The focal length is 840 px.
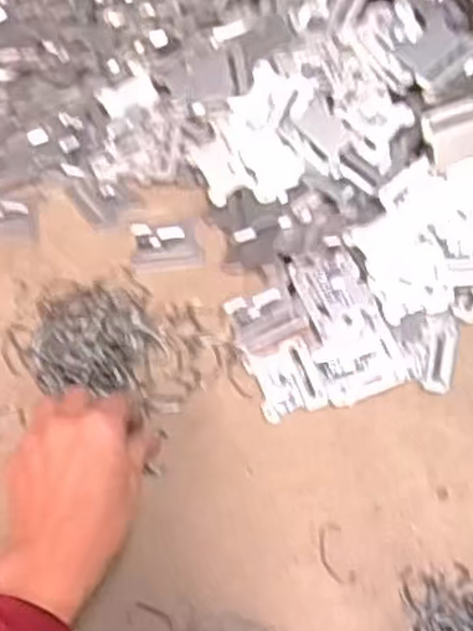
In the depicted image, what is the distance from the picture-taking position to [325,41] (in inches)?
25.20

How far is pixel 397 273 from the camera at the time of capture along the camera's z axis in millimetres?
580

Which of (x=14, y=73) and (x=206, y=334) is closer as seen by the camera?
(x=206, y=334)

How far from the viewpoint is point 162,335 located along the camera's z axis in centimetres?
57.5

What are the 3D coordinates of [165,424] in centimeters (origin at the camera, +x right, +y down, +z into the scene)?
(-4.6, 7.1, 54.0)

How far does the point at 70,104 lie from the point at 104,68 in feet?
0.134

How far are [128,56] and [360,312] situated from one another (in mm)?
282

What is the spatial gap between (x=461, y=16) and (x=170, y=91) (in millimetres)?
215

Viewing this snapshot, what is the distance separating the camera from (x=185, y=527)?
50.3 cm

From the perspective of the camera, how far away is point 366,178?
1.986 ft

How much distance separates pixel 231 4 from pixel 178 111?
10.2 cm

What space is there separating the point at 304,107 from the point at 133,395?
24.5 centimetres

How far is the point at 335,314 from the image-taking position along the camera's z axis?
22.56 inches

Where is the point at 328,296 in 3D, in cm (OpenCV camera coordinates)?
(6.2, -1.2, 58.0)

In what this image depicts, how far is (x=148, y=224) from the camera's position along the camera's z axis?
24.67 inches

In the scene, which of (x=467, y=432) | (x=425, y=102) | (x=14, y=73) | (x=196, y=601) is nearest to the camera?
(x=196, y=601)

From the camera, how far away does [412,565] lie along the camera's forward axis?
496mm

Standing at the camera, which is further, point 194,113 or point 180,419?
point 194,113

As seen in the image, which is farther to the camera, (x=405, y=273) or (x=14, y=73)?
(x=14, y=73)

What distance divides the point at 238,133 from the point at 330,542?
0.996 feet

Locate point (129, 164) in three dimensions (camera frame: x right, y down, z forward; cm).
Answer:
(-8.1, -11.2, 64.5)

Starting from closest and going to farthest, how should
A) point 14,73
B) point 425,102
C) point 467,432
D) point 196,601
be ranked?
point 196,601
point 467,432
point 425,102
point 14,73

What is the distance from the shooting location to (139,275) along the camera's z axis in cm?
60.3
